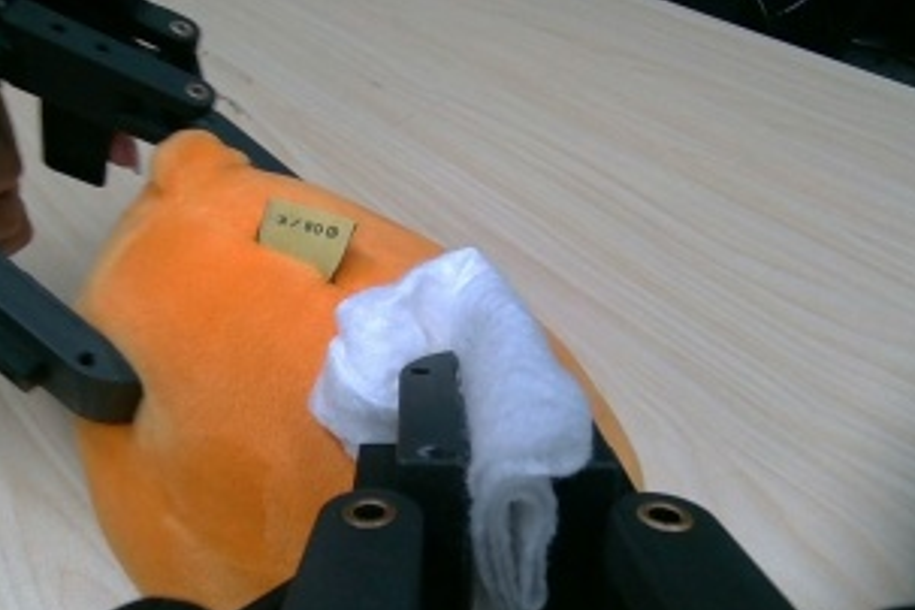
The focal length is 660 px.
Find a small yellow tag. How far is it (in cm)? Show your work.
Pixel: (306, 237)
Opposite edges: (259, 223), (342, 251)
Size in pixels = √((342 - 259)² + (251 - 223)²) = 88 px
Real size ≈ 1.7 cm
Distance from the camera = focal length × real size / size in pixels = 660 × 1.7 / 88 = 12.8 cm
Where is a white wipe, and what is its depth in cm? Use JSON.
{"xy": [484, 391], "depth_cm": 8.7}
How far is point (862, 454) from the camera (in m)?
0.234
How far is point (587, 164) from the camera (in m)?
0.352
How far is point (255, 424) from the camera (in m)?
0.108
